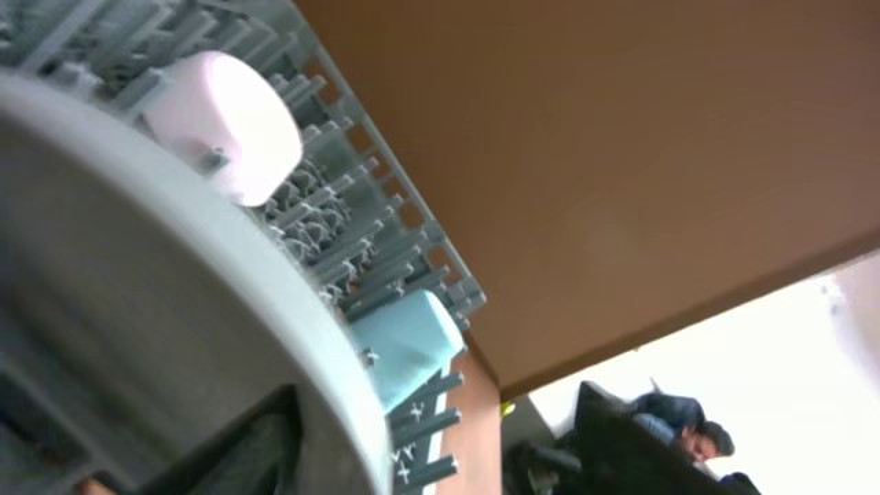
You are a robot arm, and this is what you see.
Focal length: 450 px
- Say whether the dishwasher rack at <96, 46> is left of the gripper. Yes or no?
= Yes.
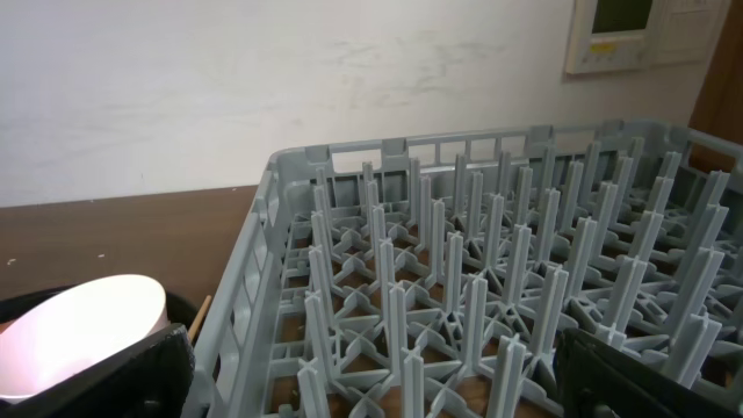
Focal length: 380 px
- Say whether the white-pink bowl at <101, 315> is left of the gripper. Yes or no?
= Yes.
